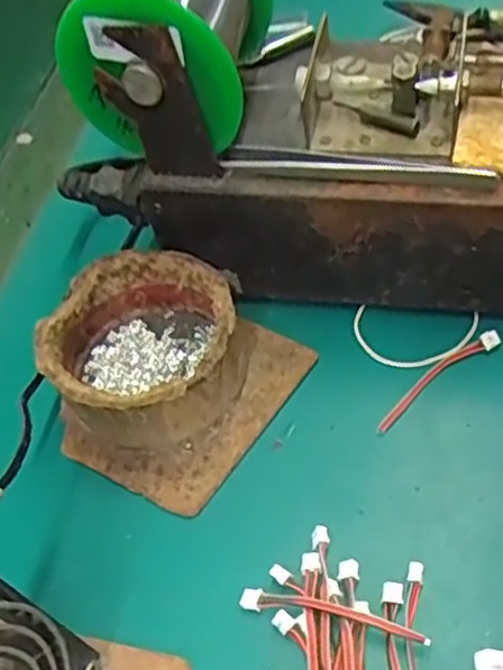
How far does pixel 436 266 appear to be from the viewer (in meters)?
0.330

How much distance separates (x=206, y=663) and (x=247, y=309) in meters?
0.177

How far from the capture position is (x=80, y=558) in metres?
0.304

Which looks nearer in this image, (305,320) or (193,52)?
(193,52)

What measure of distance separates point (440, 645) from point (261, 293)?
192 mm

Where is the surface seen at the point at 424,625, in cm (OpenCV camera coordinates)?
(6.6, 11.1, 25.8)

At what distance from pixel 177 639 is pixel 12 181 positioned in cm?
30.6

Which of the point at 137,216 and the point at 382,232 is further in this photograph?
the point at 137,216

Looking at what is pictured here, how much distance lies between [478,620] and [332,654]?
0.059 m

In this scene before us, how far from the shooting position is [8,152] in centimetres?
49.4

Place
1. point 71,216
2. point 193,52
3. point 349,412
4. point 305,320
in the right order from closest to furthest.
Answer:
point 193,52 < point 349,412 < point 305,320 < point 71,216

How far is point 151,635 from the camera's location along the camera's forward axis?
0.274 m

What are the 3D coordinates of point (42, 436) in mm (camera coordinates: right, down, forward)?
(-95, 48, 344)

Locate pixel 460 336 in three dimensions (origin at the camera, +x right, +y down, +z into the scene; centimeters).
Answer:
(10.4, 0.0, 35.5)

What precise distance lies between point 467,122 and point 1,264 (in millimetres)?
254

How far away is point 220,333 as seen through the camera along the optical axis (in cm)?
31.6

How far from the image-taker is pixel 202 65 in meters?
0.300

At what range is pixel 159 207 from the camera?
1.131 ft

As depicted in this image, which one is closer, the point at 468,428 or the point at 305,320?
the point at 468,428

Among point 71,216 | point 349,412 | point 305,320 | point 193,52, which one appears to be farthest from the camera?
point 71,216

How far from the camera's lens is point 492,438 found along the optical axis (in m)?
0.308

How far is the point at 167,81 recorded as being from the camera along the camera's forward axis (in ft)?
1.001

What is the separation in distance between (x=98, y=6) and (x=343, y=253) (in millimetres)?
128
